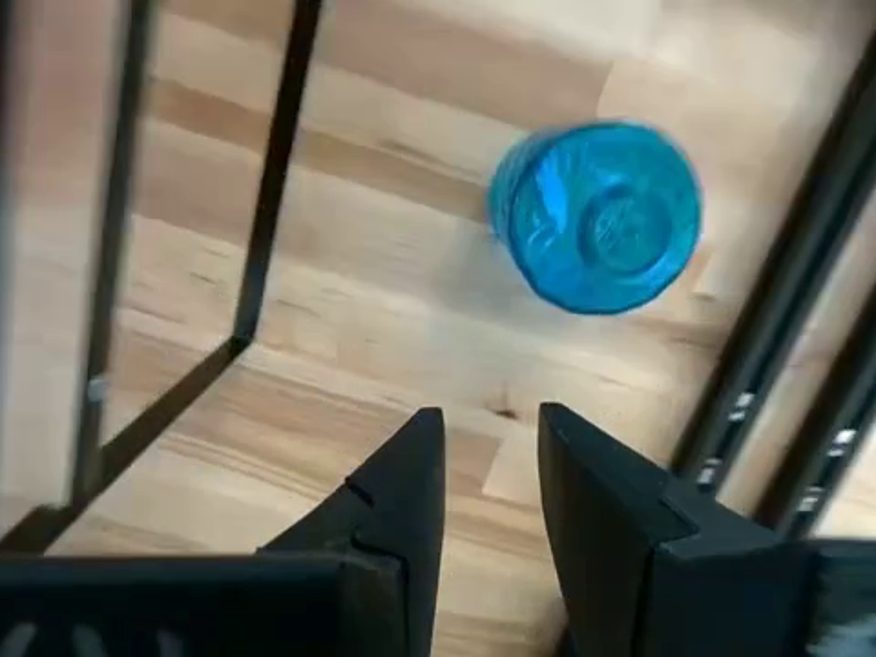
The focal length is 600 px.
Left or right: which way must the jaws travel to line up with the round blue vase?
Right
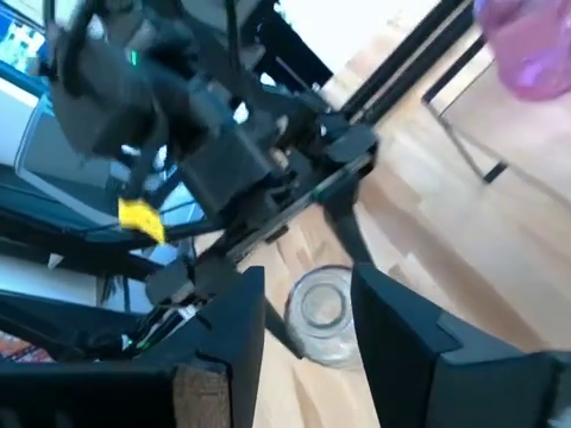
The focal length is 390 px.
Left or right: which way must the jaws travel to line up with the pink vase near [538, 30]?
Right
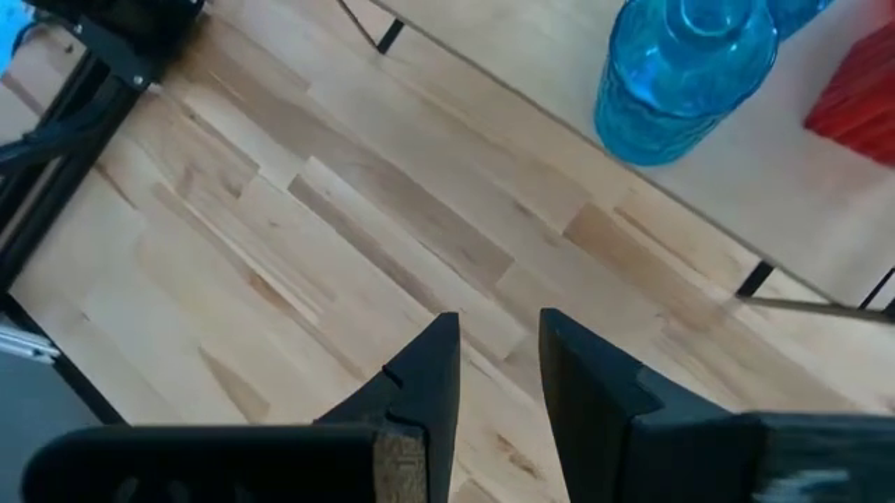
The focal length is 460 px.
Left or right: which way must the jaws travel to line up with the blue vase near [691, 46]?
Right
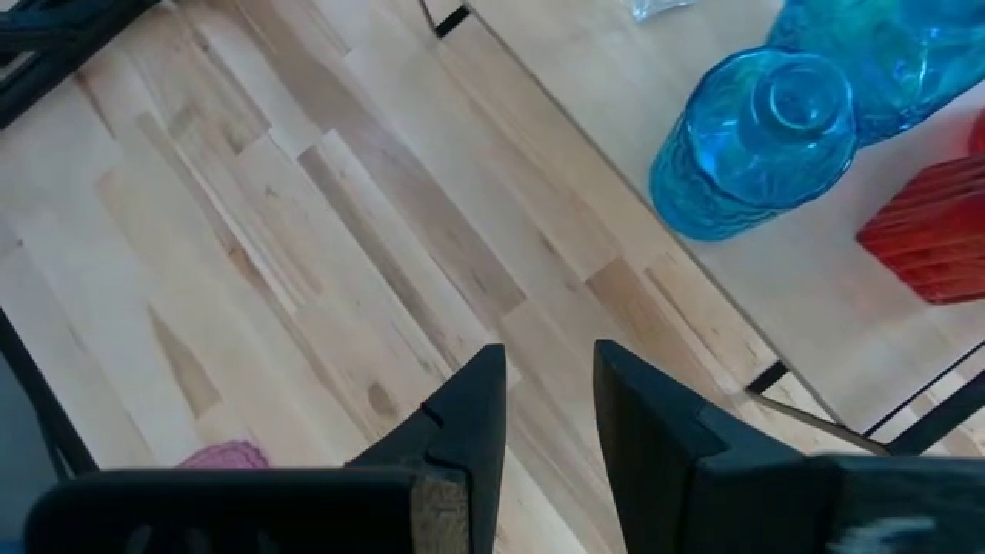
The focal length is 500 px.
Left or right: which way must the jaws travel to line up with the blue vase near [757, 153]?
Right
